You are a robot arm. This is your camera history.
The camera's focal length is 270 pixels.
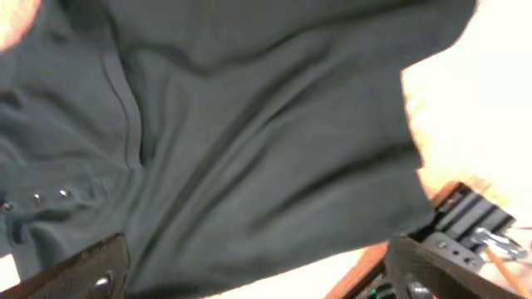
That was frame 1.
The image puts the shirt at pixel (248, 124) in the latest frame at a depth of 27.3 centimetres.
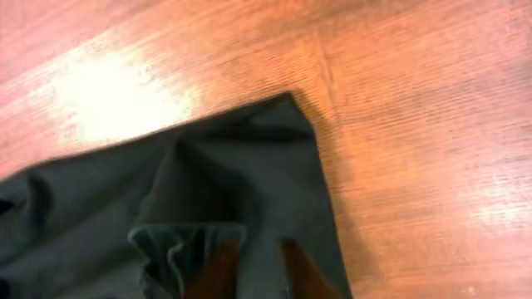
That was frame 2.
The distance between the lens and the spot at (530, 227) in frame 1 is 28.6 centimetres.
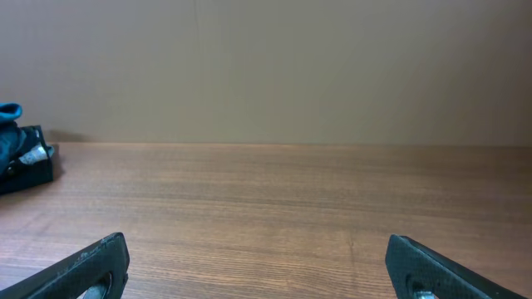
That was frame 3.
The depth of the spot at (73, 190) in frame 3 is 49.2 centimetres.
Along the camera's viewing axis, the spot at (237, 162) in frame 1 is 28.8 centimetres out.
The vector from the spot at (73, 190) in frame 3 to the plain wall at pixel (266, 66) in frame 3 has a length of 44.1 centimetres.
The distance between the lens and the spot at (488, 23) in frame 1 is 22.7 centimetres.
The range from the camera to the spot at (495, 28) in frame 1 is 22.8 centimetres.
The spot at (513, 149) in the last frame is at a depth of 55.8 centimetres.
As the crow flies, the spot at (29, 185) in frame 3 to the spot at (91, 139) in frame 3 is 21.9 centimetres.
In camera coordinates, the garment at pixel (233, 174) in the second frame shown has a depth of 17.6 centimetres.
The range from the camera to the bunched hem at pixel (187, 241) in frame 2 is 18.8 centimetres.
